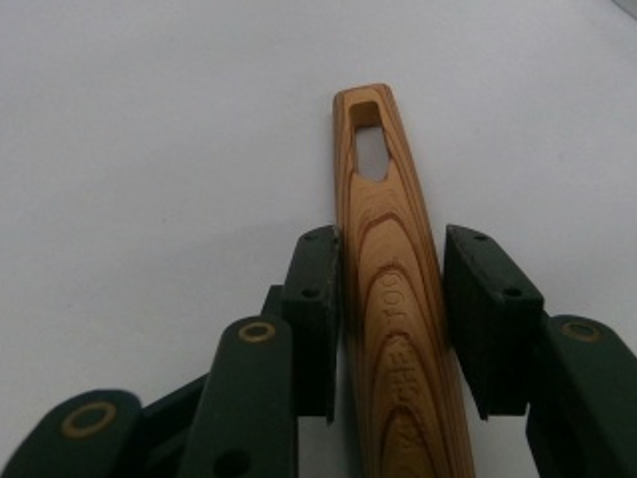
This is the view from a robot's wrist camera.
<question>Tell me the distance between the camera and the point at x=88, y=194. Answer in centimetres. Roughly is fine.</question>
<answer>approx. 11 cm</answer>
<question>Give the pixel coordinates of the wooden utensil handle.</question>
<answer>x=393, y=297</answer>
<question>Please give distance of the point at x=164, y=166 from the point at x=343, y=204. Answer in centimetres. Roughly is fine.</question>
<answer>approx. 5 cm</answer>
